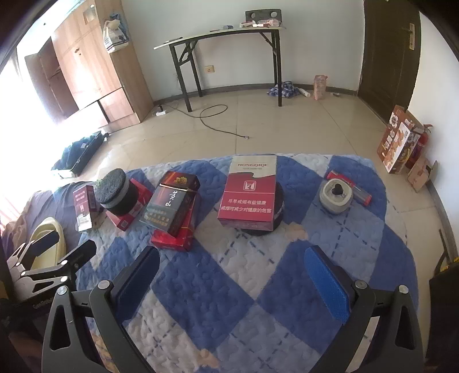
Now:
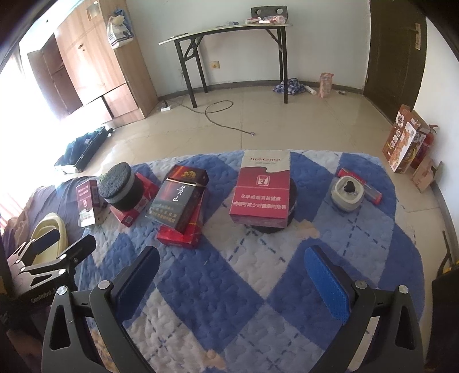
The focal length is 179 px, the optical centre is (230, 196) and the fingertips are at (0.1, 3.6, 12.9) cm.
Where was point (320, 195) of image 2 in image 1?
[309, 198]
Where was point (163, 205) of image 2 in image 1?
[157, 209]
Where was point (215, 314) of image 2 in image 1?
[208, 314]
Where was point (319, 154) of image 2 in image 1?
[309, 157]
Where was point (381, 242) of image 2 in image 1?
[371, 242]
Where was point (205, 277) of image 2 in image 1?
[197, 279]
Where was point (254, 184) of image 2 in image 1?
[241, 189]
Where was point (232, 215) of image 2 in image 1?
[220, 219]
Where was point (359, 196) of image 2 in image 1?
[347, 198]
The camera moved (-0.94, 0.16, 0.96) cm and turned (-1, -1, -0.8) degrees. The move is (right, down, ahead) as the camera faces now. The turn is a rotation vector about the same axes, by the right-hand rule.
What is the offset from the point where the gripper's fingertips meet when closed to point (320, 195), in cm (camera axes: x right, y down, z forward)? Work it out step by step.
Match in image 1: (309, 198)
Lens distortion: small
Without the rotation = (309, 198) rotated by (1, 1, 0.8) degrees = (313, 196)
Disparity in x = 313 - 320 = -7 px, too small to triangulate
Depth ≈ 25.1 cm
Right of the camera ≈ 13.8 cm
Down from the camera ≈ -0.2 cm
Offset = (right, down, depth) - fingertips = (13.8, -0.2, 25.1) - (0.1, 3.6, 12.9) = (13.7, -3.8, 12.2) cm
Would the fingertips close on that exact spot? no
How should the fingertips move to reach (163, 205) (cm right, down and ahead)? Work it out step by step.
Match in image 1: (157, 209)
Lens distortion: small
Without the rotation = (157, 209) rotated by (1, 1, 0.8) degrees = (161, 205)
Disparity in x = 161 - 163 = -2 px, too small to triangulate
Depth ≈ 24.0 cm
Right of the camera ≈ -9.4 cm
Down from the camera ≈ 1.1 cm
Offset = (right, down, depth) - fingertips = (-9.4, 1.1, 24.0) - (0.1, 3.6, 12.9) = (-9.5, -2.5, 11.1) cm
Would the fingertips close on that exact spot? no
